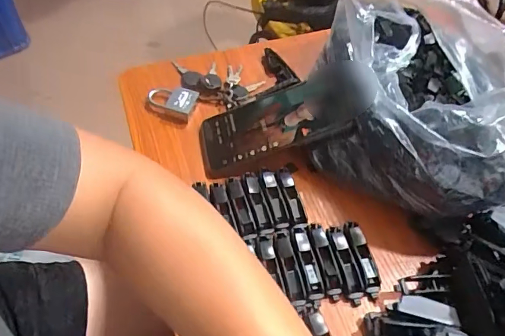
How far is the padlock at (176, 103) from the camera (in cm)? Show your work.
Edges: (147, 93), (196, 104)
Actual size ~ 6.2 cm
Size in pixels = sqrt((196 - 147)**2 + (104 - 93)**2) = 50 px
Focal length ~ 440 px
Depth = focal length * actual size / size in pixels = 440 * 6.2 / 50 = 54.6 cm
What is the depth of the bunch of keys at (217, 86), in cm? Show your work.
Edges: (175, 69), (264, 83)
Actual size ~ 12.1 cm
Size in pixels = sqrt((264 - 175)**2 + (83 - 69)**2) = 90 px
Depth = focal length * actual size / size in pixels = 440 * 12.1 / 90 = 59.2 cm
